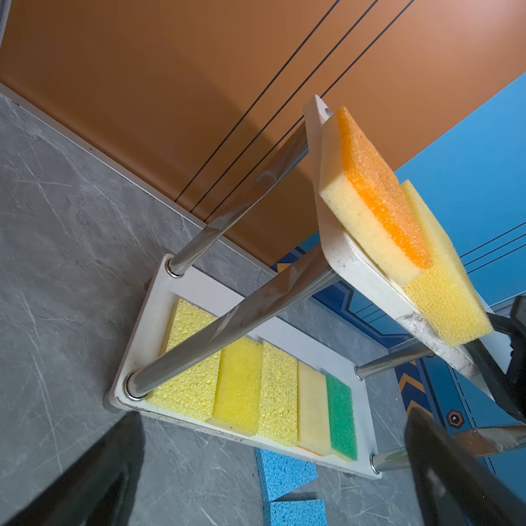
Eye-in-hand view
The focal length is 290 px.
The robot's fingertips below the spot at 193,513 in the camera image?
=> no
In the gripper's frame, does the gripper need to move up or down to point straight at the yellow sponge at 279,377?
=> down
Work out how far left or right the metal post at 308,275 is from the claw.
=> right 21 mm
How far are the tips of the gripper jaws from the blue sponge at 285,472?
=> 445 mm
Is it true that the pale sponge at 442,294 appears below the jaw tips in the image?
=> no
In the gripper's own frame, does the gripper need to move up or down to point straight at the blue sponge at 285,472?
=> down
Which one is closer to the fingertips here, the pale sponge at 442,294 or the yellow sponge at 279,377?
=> the pale sponge
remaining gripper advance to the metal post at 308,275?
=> 92 mm
